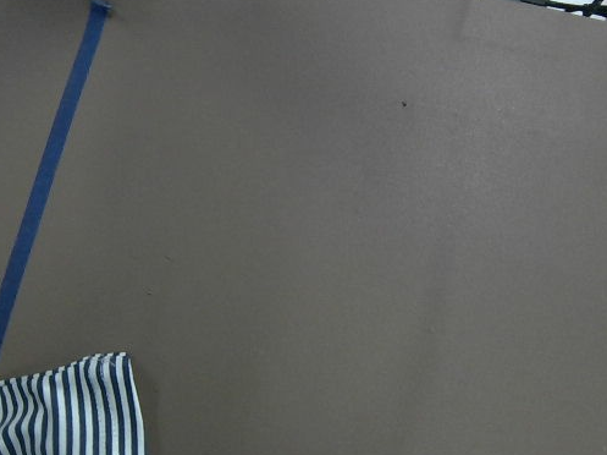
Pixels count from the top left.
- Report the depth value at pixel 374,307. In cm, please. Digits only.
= 30.4
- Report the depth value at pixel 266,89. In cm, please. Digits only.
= 32.4
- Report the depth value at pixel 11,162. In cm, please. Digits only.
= 31.3
